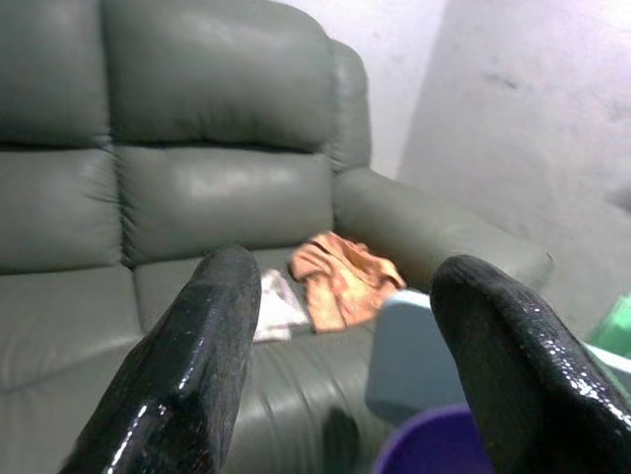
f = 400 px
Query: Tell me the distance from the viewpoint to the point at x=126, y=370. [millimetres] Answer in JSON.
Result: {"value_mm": 60}
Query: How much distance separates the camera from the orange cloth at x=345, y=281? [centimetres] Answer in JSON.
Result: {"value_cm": 86.5}
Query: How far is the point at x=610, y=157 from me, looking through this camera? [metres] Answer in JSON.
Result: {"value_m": 1.005}
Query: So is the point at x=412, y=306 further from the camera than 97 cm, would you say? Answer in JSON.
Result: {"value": false}
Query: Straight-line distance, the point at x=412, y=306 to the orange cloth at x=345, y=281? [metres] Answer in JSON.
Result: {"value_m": 0.373}
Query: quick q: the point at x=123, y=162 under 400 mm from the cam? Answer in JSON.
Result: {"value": false}
